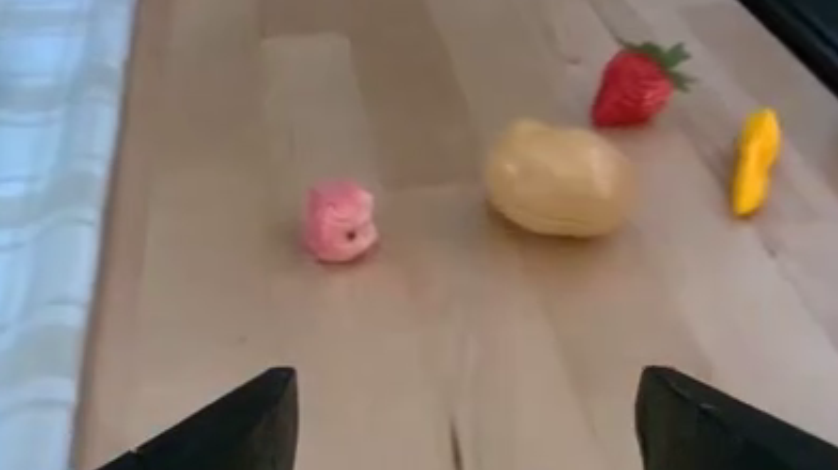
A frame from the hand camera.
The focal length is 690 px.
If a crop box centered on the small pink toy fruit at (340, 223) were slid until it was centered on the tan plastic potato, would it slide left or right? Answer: right
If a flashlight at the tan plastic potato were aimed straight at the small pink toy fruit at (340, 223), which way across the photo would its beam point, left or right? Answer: left
